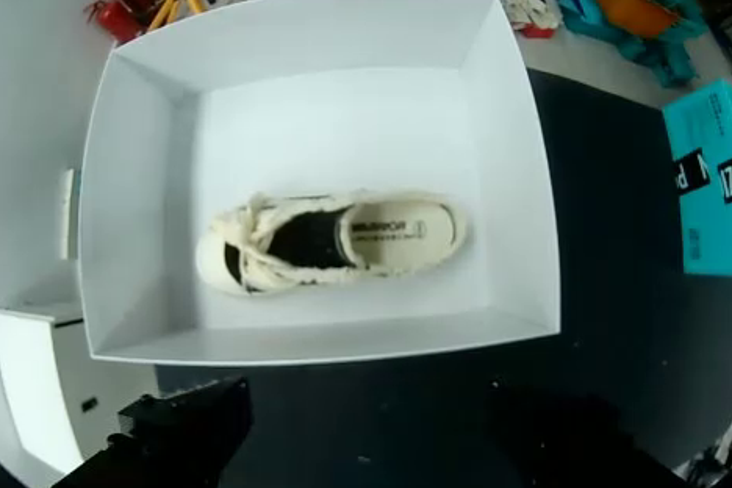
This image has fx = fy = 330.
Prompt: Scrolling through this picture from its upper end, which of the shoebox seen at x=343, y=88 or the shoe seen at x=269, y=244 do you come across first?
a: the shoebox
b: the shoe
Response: a

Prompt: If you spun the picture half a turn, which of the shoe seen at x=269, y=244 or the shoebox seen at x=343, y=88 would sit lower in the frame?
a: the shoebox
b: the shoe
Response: a

